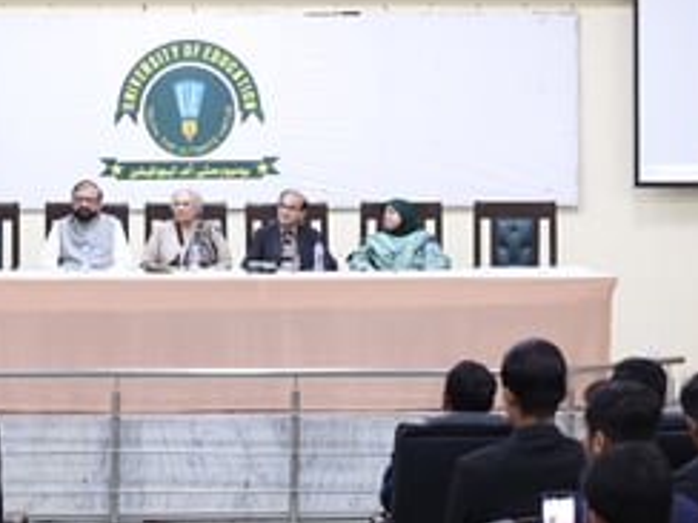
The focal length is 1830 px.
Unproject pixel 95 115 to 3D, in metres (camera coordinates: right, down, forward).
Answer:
(-1.75, -1.01, 12.57)

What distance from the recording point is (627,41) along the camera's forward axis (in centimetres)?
1303

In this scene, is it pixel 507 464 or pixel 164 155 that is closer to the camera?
pixel 507 464

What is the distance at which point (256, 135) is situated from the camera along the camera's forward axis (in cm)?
1269

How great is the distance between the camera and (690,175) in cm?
1290

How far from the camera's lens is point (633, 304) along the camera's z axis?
514 inches

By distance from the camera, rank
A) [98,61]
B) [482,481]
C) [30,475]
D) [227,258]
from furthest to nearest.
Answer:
1. [98,61]
2. [227,258]
3. [30,475]
4. [482,481]

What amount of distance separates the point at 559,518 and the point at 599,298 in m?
6.23

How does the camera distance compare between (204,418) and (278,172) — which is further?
(278,172)

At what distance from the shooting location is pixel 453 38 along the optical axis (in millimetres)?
12836

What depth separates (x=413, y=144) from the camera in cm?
1276

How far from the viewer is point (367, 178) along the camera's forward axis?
12.8m

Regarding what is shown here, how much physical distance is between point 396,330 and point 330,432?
909 millimetres

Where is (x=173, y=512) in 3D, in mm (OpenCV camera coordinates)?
(-811, 1161, 8398)

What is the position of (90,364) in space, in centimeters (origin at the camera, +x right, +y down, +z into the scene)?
(-131, 52, 918)

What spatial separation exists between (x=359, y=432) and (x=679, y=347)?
502 centimetres

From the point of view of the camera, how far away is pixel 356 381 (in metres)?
9.16

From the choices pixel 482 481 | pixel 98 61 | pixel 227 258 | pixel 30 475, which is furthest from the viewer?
pixel 98 61

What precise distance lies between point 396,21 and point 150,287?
13.9 ft

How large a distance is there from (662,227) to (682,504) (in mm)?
9430

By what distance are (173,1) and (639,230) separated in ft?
12.0

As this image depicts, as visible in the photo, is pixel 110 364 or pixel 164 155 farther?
pixel 164 155

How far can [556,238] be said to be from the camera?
12168 millimetres
